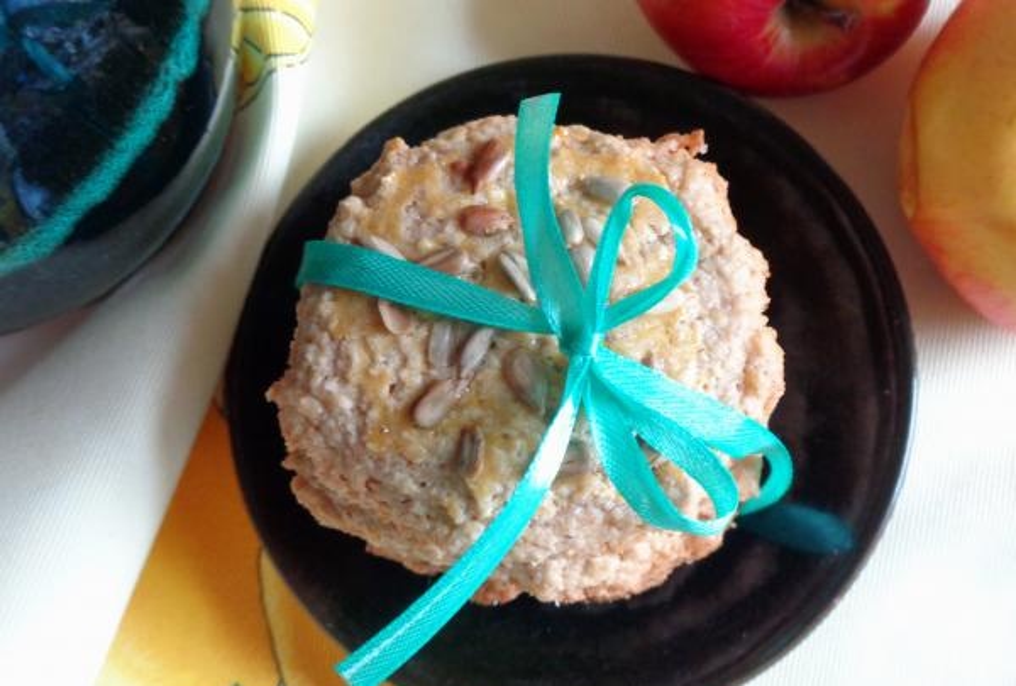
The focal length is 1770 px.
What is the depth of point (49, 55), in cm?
26.1
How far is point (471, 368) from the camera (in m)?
0.286
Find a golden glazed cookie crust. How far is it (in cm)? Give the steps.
Position in the image: (486, 407)
Edge pixels: (324, 524), (725, 183)
Apparent size = √((725 − 324)² + (524 − 183)²) = 526 px
Real size ≈ 8.8 cm
Depth = focal length × real size / apparent size = 1770 × 8.8 / 526 = 29.6 cm
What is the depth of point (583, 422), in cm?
28.6
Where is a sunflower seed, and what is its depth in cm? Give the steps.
Position in the image: (527, 378)
Edge pixels: (512, 351), (542, 412)
Apparent size = √((542 − 512)² + (412 − 351)²) = 68 px
Real size ≈ 1.1 cm
Depth = focal length × real size / apparent size = 1770 × 1.1 / 68 = 28.6 cm
